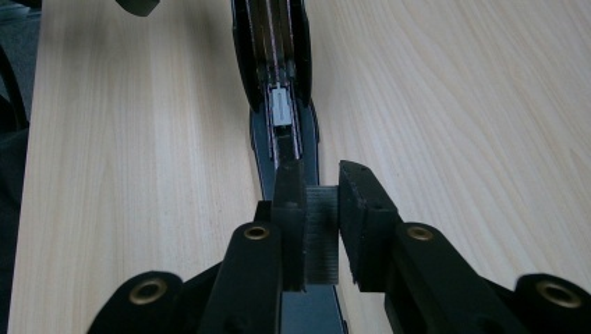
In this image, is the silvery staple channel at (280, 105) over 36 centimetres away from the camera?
no

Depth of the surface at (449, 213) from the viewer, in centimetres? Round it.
Measured from the camera, the surface at (449, 213) is 22 centimetres away.

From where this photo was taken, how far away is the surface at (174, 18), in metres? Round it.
In camera coordinates, the surface at (174, 18) has a depth of 0.29 metres.

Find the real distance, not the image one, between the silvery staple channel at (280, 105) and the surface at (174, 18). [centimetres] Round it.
A straight line from the silvery staple channel at (280, 105) to the surface at (174, 18) would be 17 centimetres long.

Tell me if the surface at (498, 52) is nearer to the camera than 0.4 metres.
yes

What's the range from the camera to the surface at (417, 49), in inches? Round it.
The surface at (417, 49) lies at roughly 11 inches from the camera.

